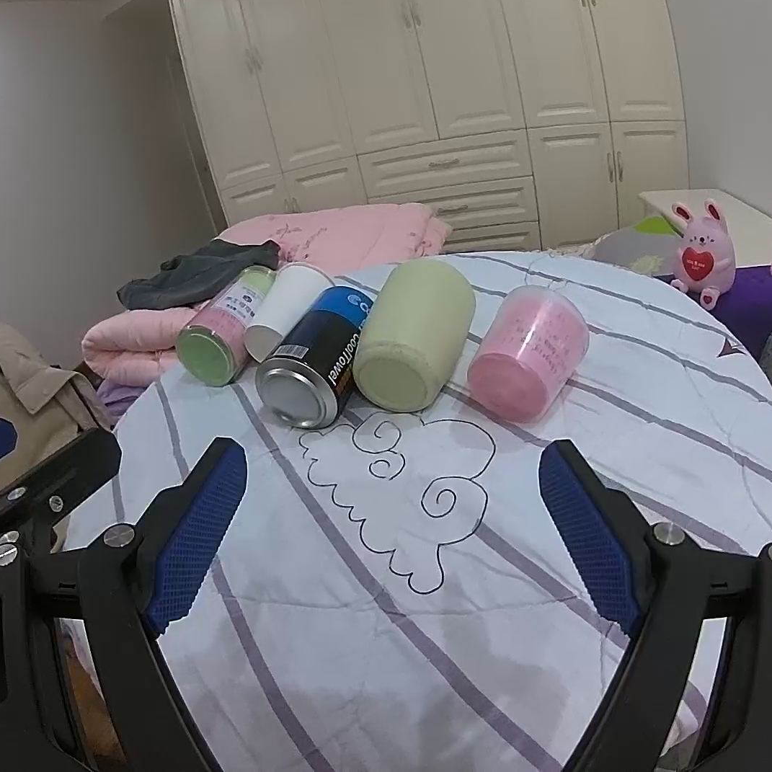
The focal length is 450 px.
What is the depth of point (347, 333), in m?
0.328
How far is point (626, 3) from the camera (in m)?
1.358
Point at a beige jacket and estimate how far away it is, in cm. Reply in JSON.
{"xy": [52, 393], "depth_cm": 69.6}
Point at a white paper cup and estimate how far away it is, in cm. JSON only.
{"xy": [300, 282], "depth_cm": 41.6}
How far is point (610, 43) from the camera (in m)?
1.476
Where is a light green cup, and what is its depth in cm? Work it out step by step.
Location: (416, 327)
Opposite edges: (370, 314), (459, 356)
Size in pixels = sqrt((459 - 370)^2 + (356 - 314)^2) = 98 px
True size ≈ 7.0 cm
Distance from the camera = focal length * true size / size in pixels = 450 * 7.0 / 98 = 32.1 cm
